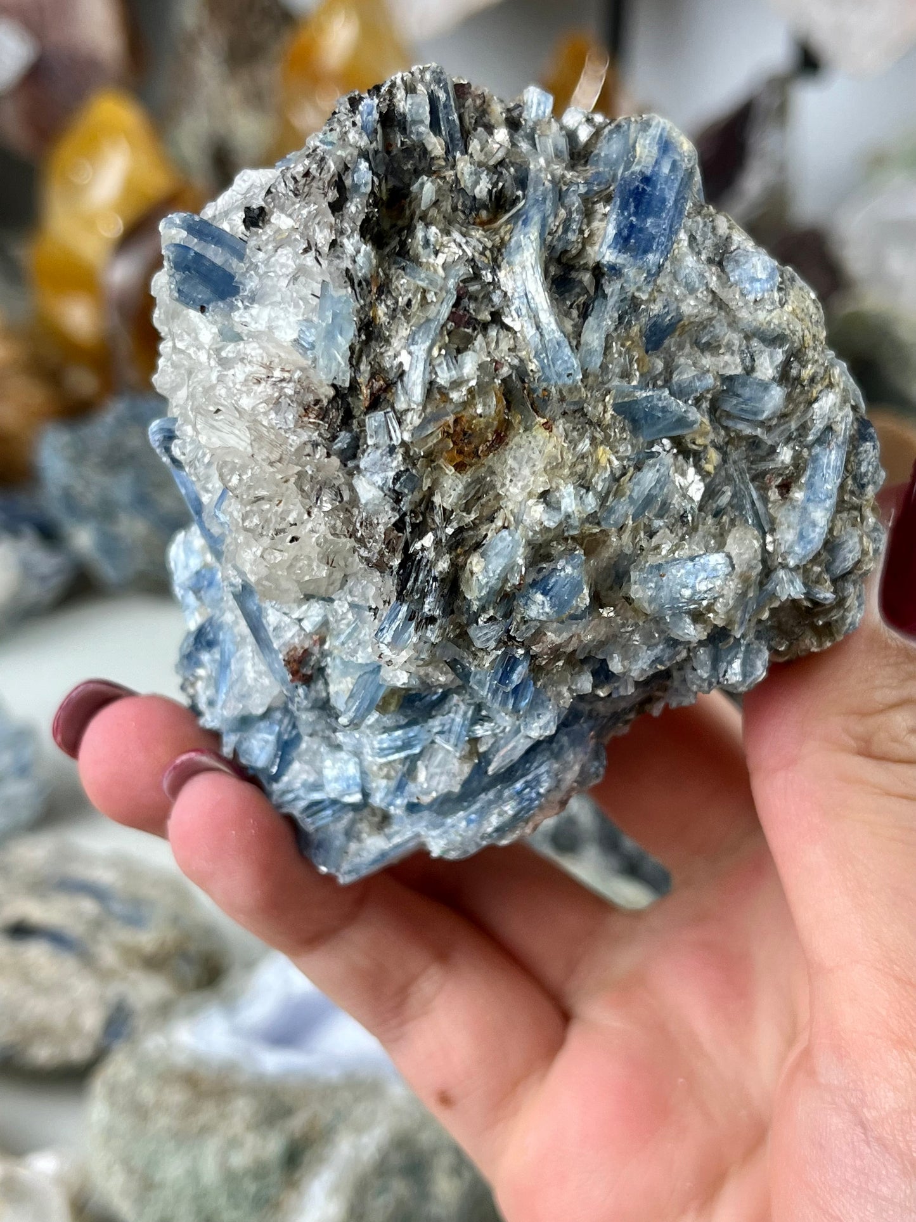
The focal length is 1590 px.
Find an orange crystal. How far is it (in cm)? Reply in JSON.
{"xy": [93, 214], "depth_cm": 45.1}
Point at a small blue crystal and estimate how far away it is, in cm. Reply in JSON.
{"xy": [649, 203], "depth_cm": 16.7}
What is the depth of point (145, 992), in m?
0.293
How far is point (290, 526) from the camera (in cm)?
17.5
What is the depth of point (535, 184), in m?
0.167
